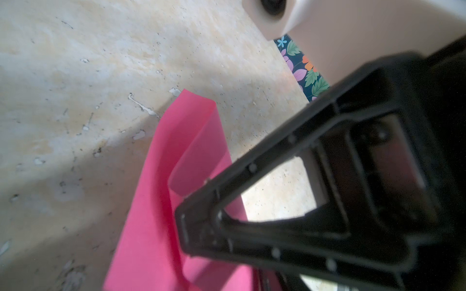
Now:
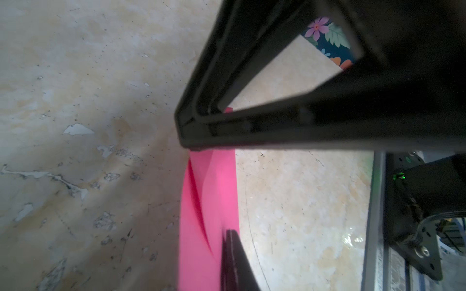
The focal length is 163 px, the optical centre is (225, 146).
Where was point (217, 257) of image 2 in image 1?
moved
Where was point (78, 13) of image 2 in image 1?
[185, 12]
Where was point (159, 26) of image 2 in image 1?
[231, 49]
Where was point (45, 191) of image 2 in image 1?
[154, 127]
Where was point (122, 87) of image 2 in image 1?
[207, 79]
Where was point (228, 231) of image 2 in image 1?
moved
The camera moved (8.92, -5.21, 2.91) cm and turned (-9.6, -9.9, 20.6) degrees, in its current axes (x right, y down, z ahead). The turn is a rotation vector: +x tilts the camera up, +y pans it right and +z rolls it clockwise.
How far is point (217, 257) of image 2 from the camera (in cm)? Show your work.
Same point in image 1: it moved, so can't triangulate
Estimated depth ≈ 7.8 cm
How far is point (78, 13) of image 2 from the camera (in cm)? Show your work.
Same point in image 1: (185, 12)
Lens distortion: small, but non-square pixels can throw off triangulation
Estimated depth ≈ 20.1 cm
